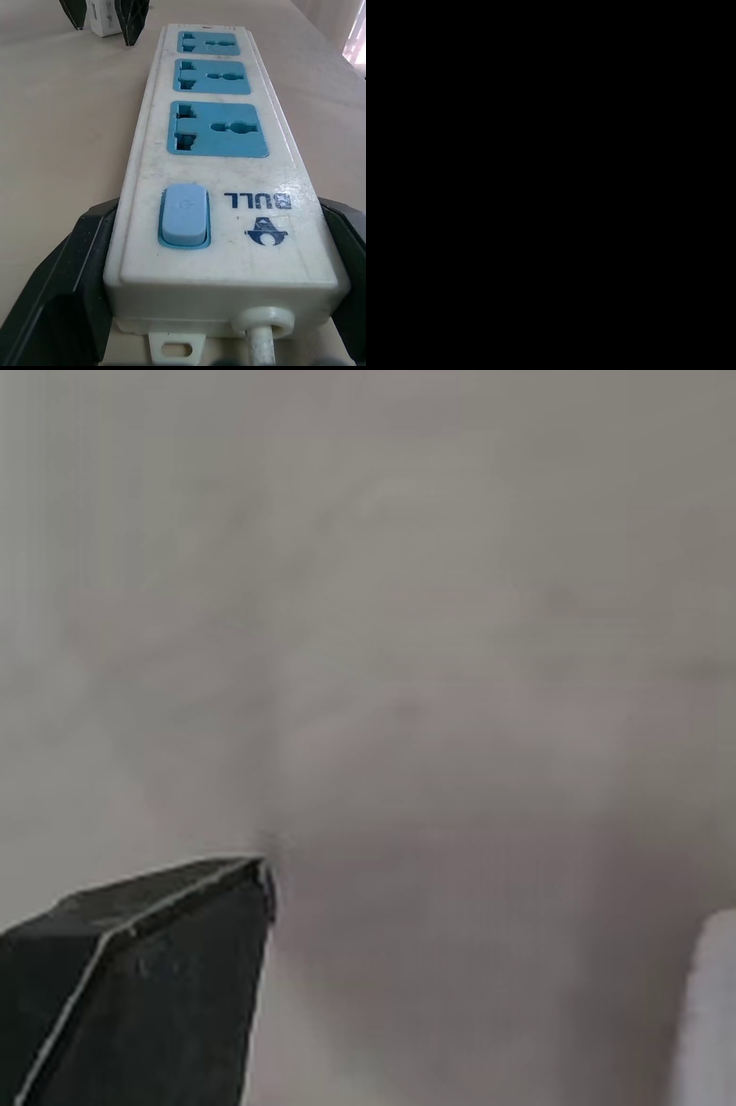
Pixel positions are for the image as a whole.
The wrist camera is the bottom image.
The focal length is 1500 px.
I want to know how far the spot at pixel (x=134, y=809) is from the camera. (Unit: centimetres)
It's 11.0 cm away.
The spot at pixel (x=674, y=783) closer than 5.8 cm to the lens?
Nope.
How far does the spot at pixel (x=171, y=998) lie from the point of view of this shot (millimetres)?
About 85 mm.
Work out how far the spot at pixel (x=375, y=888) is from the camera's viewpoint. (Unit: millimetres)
Somewhere near 108 mm.
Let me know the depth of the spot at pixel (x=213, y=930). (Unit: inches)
Somewhere near 3.5 in.
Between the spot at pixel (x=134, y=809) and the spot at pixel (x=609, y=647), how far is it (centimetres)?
roughly 3.6 cm
